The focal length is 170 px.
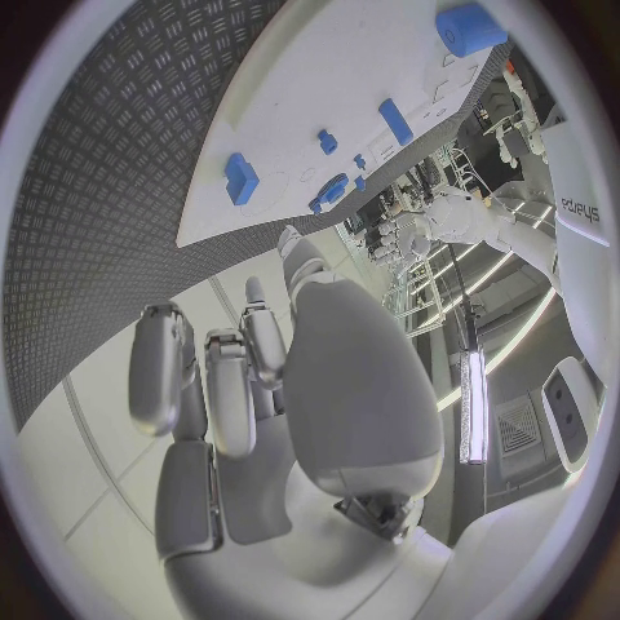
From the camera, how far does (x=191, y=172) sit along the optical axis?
0.327 feet

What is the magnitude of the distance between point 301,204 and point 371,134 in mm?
150

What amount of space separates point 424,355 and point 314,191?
2978 millimetres

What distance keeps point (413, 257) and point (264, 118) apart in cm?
38.5

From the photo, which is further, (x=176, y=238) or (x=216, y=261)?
(x=216, y=261)

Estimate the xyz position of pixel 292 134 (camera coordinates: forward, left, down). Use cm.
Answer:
(12.0, 1.0, -11.9)

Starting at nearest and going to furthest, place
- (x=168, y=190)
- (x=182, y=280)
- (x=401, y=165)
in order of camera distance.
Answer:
1. (x=168, y=190)
2. (x=182, y=280)
3. (x=401, y=165)

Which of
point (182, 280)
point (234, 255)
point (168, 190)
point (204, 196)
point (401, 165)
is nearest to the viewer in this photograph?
point (168, 190)

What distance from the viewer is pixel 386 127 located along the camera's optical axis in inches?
6.65

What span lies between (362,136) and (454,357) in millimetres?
2865

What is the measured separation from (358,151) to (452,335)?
3075mm

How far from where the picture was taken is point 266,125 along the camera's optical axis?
0.320 ft

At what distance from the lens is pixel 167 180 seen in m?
0.088

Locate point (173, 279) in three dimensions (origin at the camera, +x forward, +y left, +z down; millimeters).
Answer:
(204, 183, -34)

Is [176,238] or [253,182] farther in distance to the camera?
[176,238]

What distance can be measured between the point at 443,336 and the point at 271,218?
10.328 feet

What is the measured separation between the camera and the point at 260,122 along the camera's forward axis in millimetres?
91

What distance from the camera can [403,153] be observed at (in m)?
0.322

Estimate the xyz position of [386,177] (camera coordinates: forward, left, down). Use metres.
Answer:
(0.471, -0.271, -0.346)

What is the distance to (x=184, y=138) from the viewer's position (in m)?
0.073

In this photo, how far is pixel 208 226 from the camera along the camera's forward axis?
0.549 ft

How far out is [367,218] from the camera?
5.708 feet
